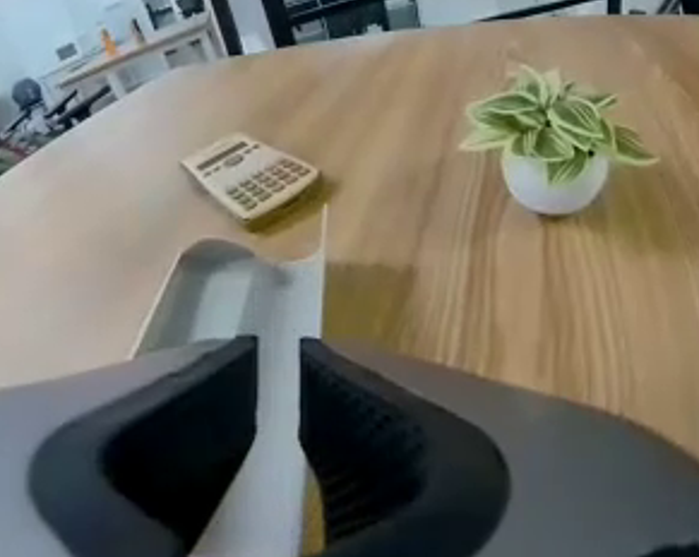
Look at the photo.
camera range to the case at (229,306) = 22 centimeters
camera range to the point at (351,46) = 54 centimeters
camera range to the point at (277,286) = 22 centimeters
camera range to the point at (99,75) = 150 centimeters
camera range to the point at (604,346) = 16 centimeters
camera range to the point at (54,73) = 325 centimeters
